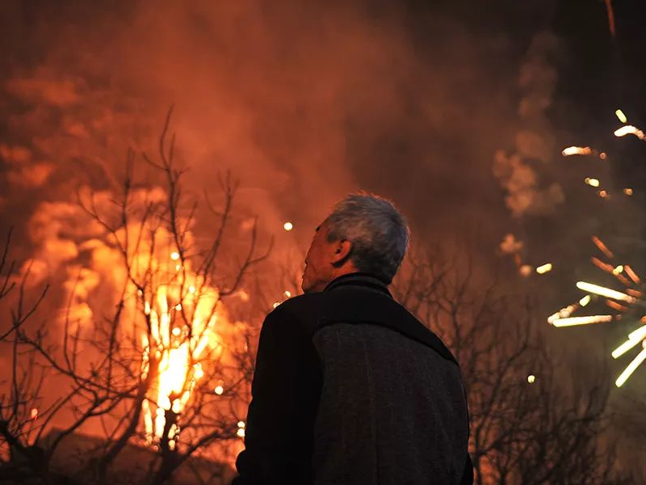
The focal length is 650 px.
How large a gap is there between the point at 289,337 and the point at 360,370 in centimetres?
26

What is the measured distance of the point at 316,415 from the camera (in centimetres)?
204

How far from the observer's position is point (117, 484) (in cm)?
1068

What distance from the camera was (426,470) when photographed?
219 cm

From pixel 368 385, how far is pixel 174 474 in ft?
72.1

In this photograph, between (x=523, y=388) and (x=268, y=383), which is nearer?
(x=268, y=383)

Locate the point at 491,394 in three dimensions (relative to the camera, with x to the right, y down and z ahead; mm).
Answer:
(4784, 4329, 18444)

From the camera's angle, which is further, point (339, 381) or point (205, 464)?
point (205, 464)

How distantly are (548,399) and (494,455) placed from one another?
2772 mm

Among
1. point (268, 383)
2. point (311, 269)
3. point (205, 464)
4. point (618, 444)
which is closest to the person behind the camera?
point (268, 383)

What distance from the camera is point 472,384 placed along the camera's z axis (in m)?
18.4

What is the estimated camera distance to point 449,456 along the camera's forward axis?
2297mm

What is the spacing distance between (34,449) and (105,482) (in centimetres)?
278

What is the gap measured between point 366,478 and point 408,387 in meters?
0.34

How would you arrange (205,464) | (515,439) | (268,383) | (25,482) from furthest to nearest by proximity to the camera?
(205,464) → (515,439) → (25,482) → (268,383)

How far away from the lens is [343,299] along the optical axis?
225 cm

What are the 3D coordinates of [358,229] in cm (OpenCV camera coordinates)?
(14, -5, 261)

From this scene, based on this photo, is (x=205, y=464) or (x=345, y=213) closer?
(x=345, y=213)

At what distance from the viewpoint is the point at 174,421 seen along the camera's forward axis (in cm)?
1002

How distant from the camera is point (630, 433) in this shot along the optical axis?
34231 mm

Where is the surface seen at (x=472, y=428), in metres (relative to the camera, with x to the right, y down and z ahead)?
(4.29, 5.31, 18.59)

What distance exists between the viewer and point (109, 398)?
8.26m

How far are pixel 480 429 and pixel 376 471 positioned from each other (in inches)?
645
